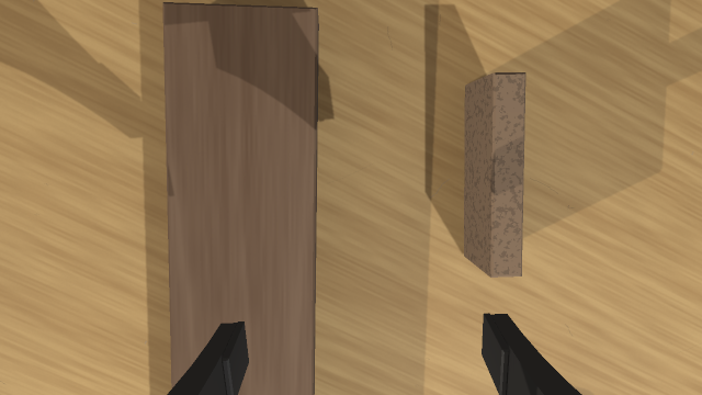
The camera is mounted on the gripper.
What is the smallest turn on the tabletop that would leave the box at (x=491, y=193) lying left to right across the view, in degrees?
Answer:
89
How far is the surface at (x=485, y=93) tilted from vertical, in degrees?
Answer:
0
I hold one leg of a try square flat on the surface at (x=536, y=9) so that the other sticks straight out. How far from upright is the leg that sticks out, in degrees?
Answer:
0
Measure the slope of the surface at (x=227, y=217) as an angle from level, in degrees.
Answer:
0
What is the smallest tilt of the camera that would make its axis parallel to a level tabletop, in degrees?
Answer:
83
